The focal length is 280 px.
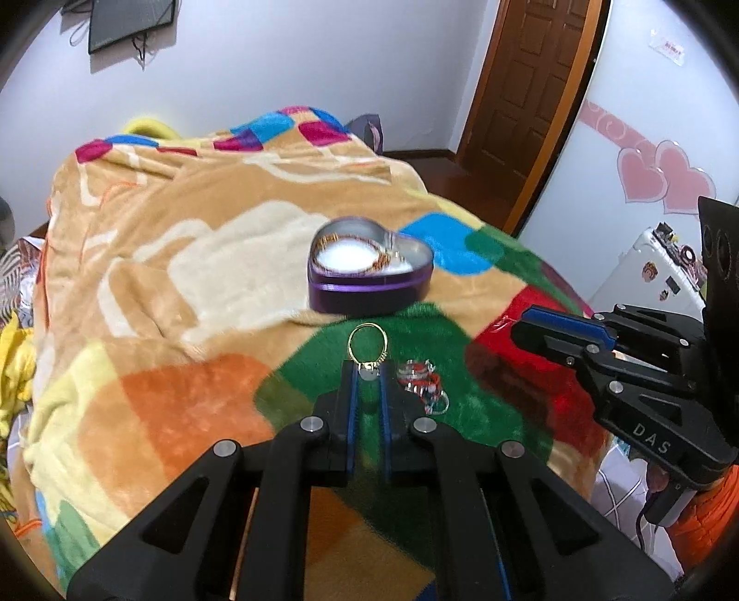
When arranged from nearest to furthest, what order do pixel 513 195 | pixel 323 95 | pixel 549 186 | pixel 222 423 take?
pixel 222 423 → pixel 549 186 → pixel 323 95 → pixel 513 195

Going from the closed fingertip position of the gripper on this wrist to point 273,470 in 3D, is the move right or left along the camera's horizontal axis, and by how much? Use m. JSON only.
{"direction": "left", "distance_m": 0.024}

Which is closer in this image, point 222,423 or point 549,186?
point 222,423

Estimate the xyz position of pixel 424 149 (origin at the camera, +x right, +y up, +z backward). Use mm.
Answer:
(410, 1110, -1899)

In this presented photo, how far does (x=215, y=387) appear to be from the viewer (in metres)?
0.154

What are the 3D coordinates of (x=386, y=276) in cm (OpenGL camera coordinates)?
(1.1, 1.5, -19.3)

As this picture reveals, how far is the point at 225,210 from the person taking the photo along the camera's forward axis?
0.267 meters

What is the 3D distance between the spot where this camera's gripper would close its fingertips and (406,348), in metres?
0.070

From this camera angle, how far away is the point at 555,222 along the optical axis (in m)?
0.990

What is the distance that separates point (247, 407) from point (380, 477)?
83mm

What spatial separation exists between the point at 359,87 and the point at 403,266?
154.8 centimetres

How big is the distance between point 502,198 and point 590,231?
991 mm

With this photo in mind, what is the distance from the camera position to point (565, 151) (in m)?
0.815

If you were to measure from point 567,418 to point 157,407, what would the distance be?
0.902ft

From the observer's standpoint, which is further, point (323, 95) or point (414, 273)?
point (323, 95)

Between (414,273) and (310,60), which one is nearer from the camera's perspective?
(414,273)

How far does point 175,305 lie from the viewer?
0.192 meters

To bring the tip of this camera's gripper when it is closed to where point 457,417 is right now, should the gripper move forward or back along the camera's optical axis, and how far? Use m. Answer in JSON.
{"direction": "forward", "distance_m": 0.031}

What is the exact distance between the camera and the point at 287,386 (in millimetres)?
165

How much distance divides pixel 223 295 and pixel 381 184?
0.259 meters

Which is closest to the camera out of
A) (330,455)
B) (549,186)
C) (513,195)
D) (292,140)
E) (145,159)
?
(330,455)

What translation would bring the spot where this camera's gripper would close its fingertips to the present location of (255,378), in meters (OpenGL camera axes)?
(-0.072, -0.016, -0.035)

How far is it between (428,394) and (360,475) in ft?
0.220

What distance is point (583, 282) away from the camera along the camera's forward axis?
95.9cm

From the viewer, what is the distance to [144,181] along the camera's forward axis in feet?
1.203

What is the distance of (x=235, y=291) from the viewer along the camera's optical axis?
21.5 cm

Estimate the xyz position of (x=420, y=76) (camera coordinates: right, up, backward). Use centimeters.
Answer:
(31.8, 139.2, -136.9)
